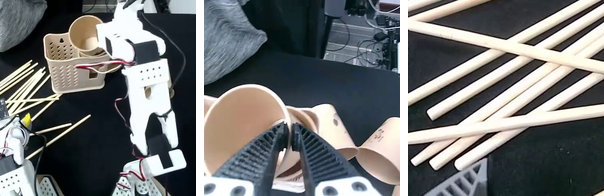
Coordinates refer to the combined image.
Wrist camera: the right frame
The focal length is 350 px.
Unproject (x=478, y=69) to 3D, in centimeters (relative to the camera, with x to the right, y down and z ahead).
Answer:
(-1.4, -1.5, 18.4)

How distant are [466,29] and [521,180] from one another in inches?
3.38

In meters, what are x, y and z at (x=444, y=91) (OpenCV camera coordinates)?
(-0.031, -0.003, 0.181)

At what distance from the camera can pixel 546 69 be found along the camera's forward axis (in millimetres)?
180

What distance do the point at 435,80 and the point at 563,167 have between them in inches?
3.04

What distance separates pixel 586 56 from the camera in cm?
18.2

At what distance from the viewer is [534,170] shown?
0.542 feet

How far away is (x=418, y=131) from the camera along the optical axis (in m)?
0.175

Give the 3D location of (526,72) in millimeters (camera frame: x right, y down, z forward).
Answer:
(11, -13, 182)

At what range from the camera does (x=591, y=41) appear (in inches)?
7.27

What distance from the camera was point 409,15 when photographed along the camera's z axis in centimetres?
19.8

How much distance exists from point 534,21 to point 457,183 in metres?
0.111

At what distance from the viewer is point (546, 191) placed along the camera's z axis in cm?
16.2

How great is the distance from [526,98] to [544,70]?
0.058 ft

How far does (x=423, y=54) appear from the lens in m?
0.188

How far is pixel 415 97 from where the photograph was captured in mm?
177

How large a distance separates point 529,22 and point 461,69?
45 millimetres

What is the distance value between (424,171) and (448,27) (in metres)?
0.074
